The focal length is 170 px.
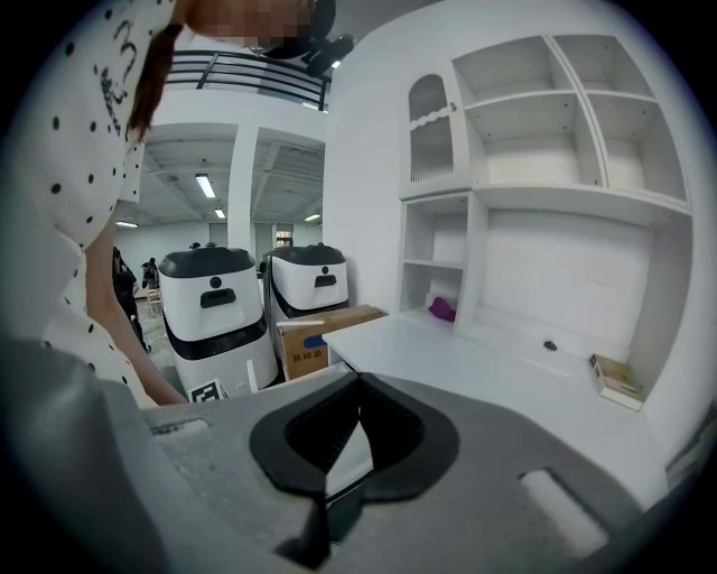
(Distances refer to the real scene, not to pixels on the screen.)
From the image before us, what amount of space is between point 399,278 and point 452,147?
53.6 cm

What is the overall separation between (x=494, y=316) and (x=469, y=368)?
14.29 inches

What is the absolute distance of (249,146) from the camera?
117.0 centimetres

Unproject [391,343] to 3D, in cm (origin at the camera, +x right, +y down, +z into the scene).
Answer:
(9.9, 17.5, 51.2)

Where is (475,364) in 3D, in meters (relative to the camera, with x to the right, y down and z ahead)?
(0.319, 0.213, 0.391)

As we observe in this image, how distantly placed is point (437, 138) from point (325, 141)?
1.737 meters

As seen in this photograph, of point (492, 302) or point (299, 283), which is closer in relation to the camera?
point (492, 302)

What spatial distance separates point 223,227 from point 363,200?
17.168 feet

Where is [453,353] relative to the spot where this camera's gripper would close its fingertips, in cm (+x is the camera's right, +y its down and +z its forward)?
(28.4, 14.3, 34.2)

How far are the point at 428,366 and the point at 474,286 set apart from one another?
1.192ft

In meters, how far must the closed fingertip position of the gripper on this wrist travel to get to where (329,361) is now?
0.532

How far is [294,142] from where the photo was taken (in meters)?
1.536

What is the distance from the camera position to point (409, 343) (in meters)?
0.511

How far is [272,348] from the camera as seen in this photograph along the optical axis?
0.984m

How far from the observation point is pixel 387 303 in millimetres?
1123

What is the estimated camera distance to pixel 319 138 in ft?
5.045

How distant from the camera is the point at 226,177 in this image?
235.6cm

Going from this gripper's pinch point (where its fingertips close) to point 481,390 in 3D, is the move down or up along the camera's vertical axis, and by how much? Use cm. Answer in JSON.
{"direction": "down", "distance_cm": 18.1}

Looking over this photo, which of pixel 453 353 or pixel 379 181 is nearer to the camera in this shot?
pixel 453 353

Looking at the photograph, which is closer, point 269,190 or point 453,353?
point 453,353

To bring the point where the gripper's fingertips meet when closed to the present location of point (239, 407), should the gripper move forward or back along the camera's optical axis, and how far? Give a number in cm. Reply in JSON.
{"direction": "back", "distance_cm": 5.0}

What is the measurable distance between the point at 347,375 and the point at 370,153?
1.419 meters

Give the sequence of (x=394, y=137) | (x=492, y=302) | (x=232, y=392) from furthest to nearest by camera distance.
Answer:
(x=394, y=137) > (x=232, y=392) > (x=492, y=302)

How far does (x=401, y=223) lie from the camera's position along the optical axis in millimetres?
667

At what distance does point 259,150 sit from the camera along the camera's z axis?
179.2 cm

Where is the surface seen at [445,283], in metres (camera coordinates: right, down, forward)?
(0.420, -0.023, 0.782)

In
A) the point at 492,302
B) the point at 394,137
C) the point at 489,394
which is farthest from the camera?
the point at 394,137
